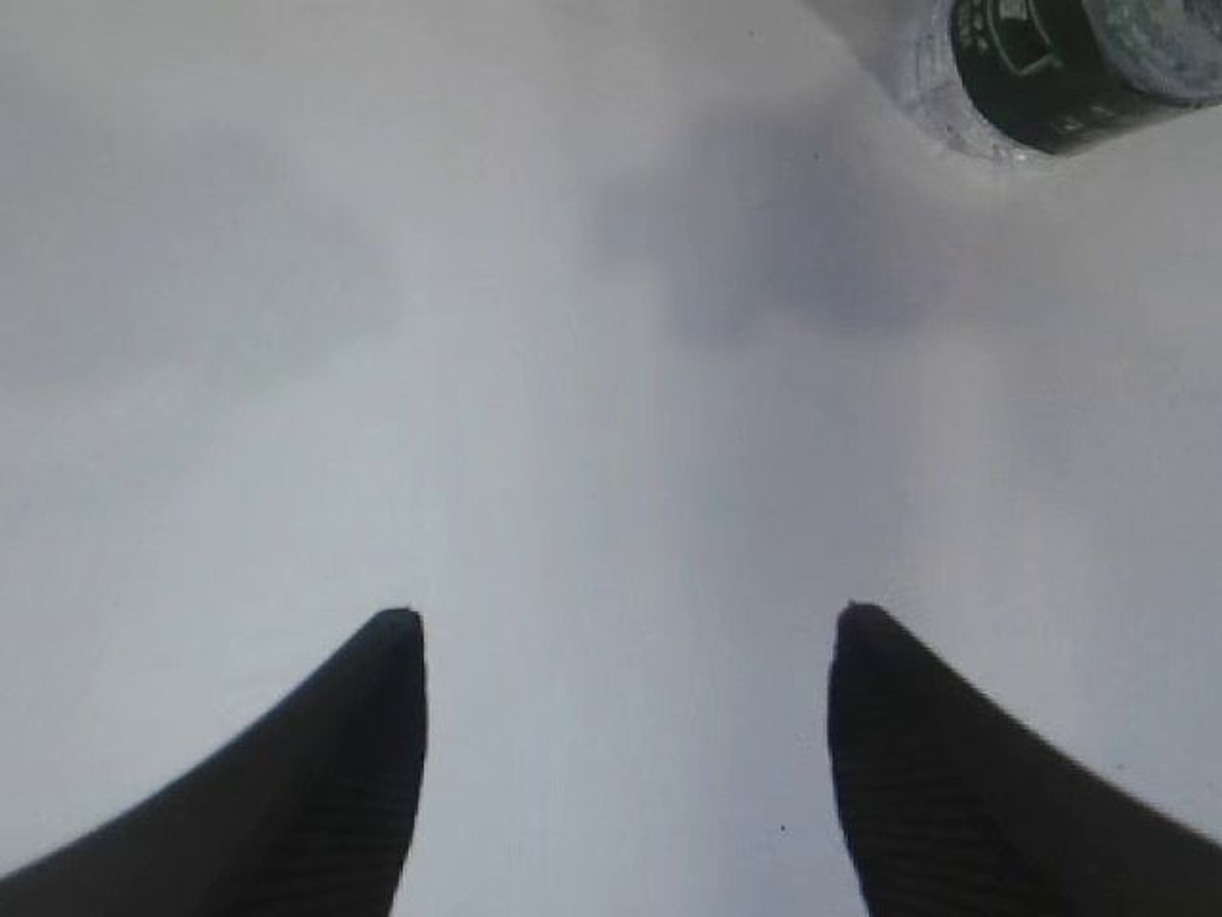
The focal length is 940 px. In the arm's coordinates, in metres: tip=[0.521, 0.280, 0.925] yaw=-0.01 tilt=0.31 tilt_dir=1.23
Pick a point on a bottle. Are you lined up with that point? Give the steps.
Bottle: pixel (1054, 77)
Spot straight below the gripper: (567, 496)
Gap right in the image ≈ 0.105 m
Gap up in the image ≈ 0.102 m
Image right, in the arm's axes = (cos(yaw), sin(yaw)) = (cos(-0.01), sin(-0.01)) = (1.000, -0.010)
Image up, in the arm's axes = (-sin(yaw), cos(yaw)) = (0.010, 1.000)
Move = gap right × image right + gap up × image up = 0.105 × (1.000, -0.010) + 0.102 × (0.010, 1.000) = (0.106, 0.101) m
Target = tip + move = (0.521, 0.280) + (0.106, 0.101) = (0.627, 0.381) m
Length of the move = √(0.106² + 0.101²) = 0.146 m
Lined up (within 0.02 m)? 0.146 ≥ 0.02, so no
